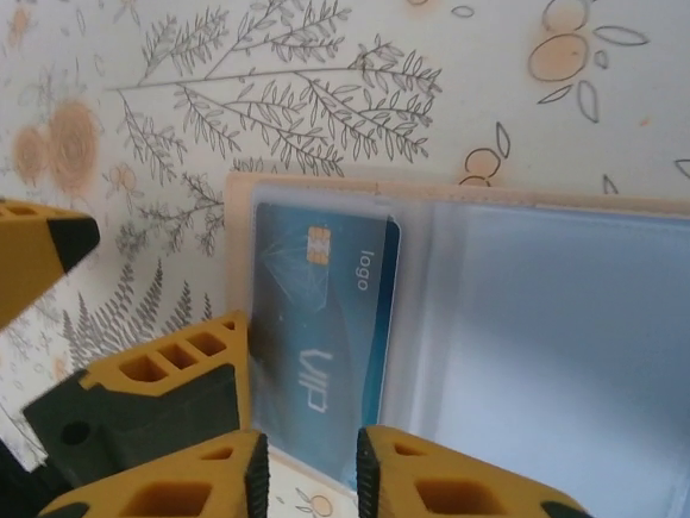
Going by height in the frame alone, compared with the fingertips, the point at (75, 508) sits lower.
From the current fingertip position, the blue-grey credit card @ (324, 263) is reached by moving 0.4 centimeters right, 1.1 centimeters up and 6.6 centimeters forward.
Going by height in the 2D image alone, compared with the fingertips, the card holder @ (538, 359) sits higher.
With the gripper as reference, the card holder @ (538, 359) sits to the right.
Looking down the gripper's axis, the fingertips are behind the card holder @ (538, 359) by 3.3 centimeters.
